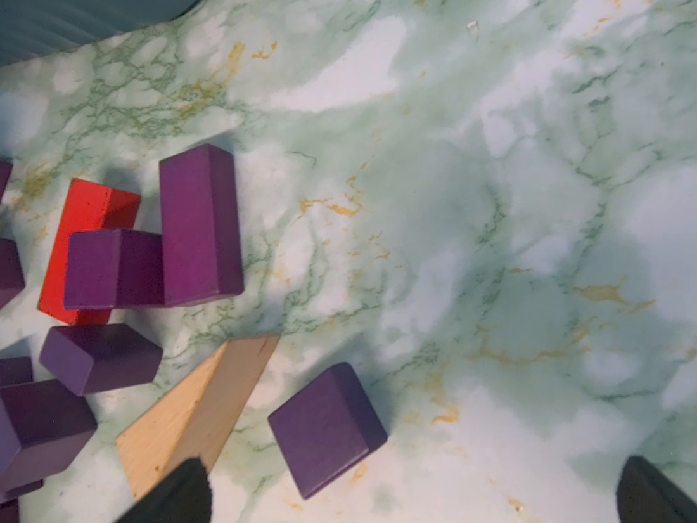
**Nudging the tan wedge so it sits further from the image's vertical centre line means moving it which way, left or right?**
Left.

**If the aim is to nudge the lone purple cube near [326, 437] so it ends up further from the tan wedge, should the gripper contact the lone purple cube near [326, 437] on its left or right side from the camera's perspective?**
Left.

